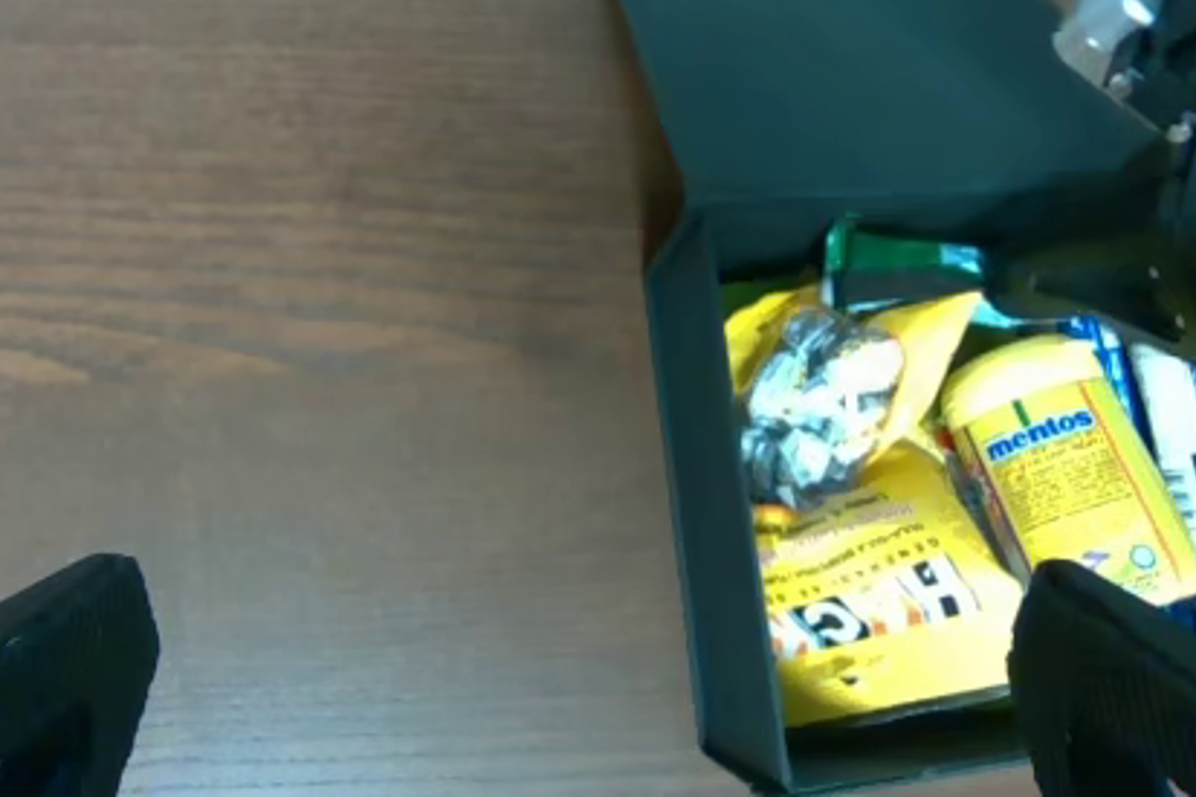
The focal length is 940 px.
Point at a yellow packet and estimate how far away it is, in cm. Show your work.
Position in the image: (893, 592)
Opposite edges: (869, 466), (914, 711)
Apparent span = sqrt((914 - 869)^2 + (711 - 466)^2) = 249 px
Real span ≈ 8.0 cm
Distance from the camera = focal length * real span / apparent span = 940 * 8.0 / 249 = 30.2 cm
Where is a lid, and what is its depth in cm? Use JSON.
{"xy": [841, 15], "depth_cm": 38.7}
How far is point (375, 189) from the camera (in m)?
0.39
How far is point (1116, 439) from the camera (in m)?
0.31
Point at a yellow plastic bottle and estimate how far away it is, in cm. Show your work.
Position in the image: (1046, 439)
Opposite edges: (993, 523), (1146, 446)
Apparent span = sqrt((1146 - 993)^2 + (523 - 446)^2) = 171 px
Real span ≈ 5.6 cm
Distance from the camera = focal length * real span / apparent span = 940 * 5.6 / 171 = 30.8 cm
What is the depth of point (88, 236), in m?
0.37
